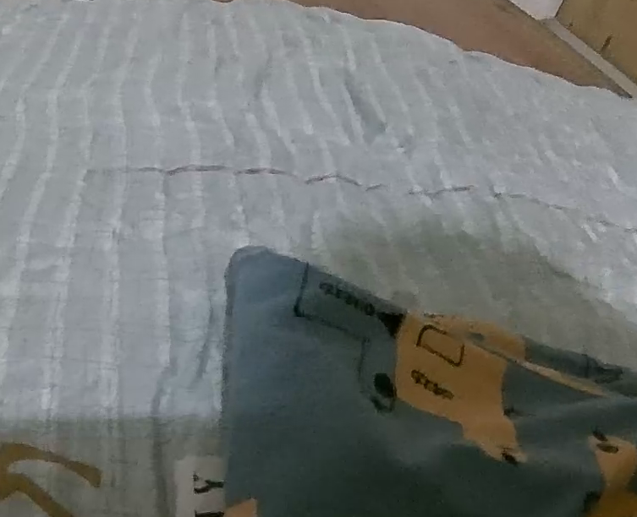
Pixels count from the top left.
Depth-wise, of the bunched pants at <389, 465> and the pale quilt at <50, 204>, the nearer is the bunched pants.
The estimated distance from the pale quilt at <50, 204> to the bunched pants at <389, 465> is 19 cm.
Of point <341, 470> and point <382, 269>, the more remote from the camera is point <382, 269>.
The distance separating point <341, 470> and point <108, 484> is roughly 6 cm.
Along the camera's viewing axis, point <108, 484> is 15 cm out.
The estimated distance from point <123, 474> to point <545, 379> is 14 cm.
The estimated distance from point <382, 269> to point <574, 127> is 31 cm.
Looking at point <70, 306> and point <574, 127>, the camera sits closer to point <70, 306>.
